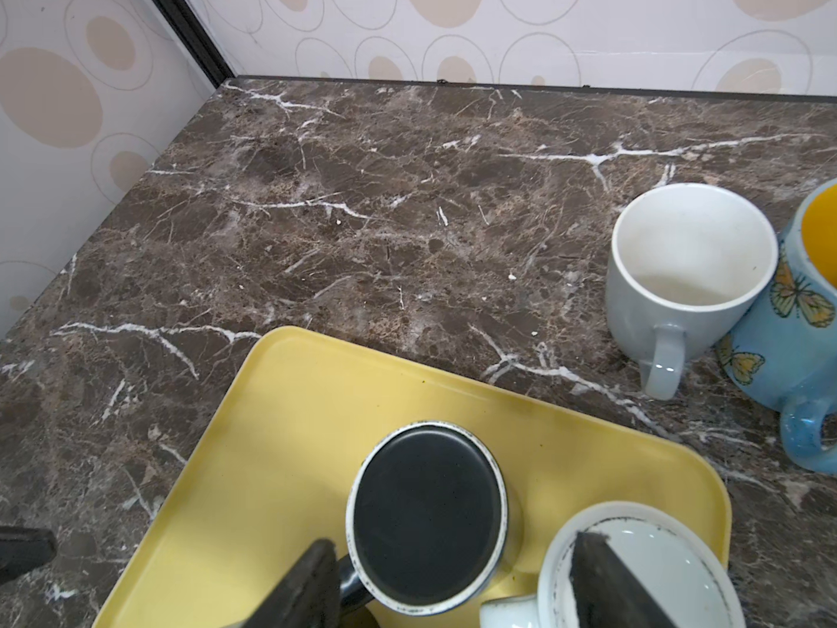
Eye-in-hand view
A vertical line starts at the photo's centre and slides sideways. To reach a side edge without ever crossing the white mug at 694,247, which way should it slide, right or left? left
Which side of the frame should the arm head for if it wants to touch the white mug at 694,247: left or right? right
